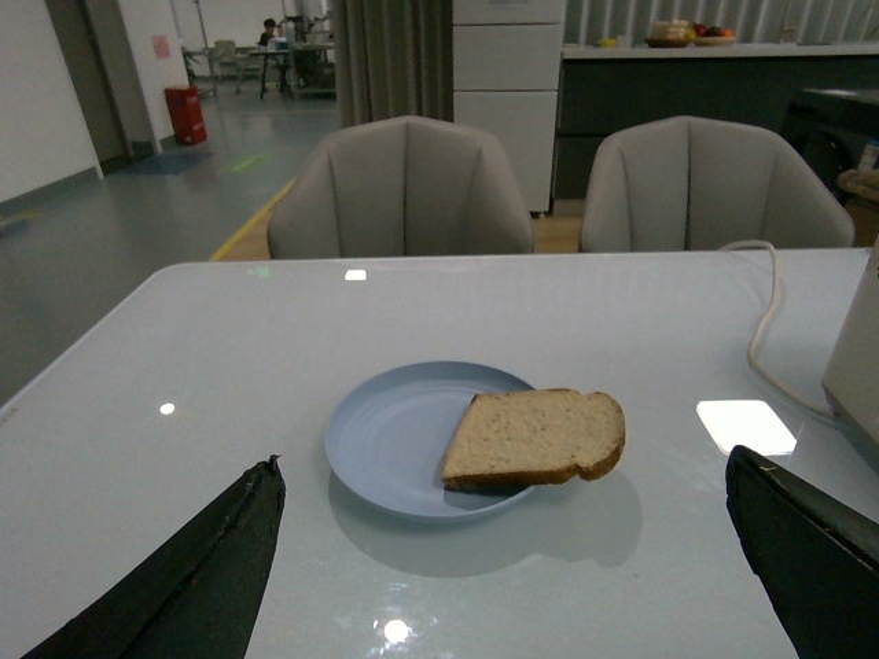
the pale blue plate at pixel x=392, y=438 ahead of fingertips along the gripper's pointing direction: 29.6 centimetres
lateral correction for the pale blue plate at pixel x=392, y=438: Left
